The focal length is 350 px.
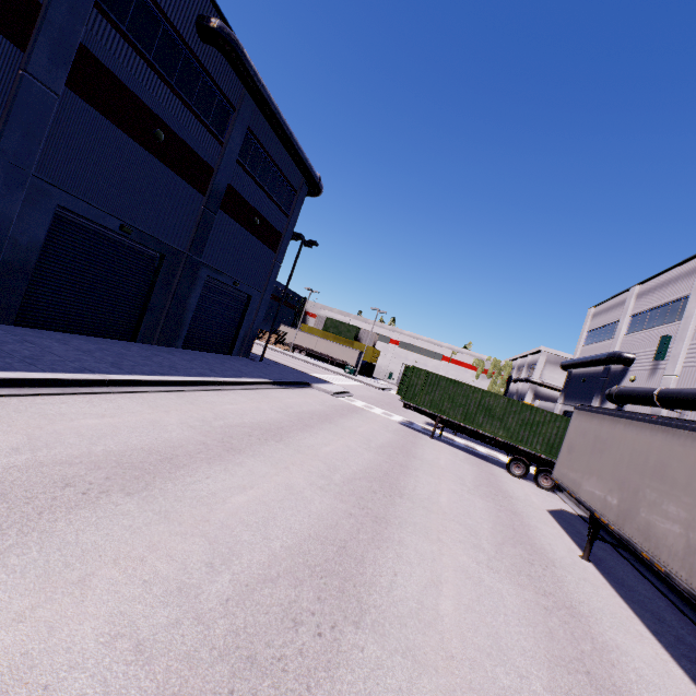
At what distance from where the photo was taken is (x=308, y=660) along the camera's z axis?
11.8 ft

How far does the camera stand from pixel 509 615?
556 cm

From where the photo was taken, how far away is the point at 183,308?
1850 cm

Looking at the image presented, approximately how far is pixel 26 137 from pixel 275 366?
18.6m

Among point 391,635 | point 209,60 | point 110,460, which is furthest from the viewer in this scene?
point 209,60

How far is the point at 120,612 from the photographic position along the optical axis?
3410 mm

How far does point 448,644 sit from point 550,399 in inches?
2751

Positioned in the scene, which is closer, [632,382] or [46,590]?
[46,590]

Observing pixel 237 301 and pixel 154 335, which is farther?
pixel 237 301

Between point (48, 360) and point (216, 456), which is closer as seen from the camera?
point (216, 456)

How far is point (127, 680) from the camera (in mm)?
2857

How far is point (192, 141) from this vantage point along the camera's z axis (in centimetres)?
1607

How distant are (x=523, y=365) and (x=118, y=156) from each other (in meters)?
81.7

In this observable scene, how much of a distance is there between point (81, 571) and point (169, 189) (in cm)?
1622

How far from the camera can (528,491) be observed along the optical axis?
1511cm

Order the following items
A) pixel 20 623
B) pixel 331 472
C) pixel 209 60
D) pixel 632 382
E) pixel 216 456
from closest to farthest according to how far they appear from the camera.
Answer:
pixel 20 623 → pixel 216 456 → pixel 331 472 → pixel 209 60 → pixel 632 382

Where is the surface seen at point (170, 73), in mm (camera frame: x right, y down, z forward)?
(-7217, -11177, 14271)

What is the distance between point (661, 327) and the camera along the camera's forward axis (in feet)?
71.6

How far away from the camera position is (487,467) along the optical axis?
17397 millimetres

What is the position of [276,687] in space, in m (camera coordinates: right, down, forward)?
(-0.65, 3.12, 3.21)

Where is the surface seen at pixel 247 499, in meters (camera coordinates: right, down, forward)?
(-1.82, 2.75, 6.33)

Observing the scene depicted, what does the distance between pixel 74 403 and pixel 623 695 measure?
10.9 m

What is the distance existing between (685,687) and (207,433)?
32.3 ft
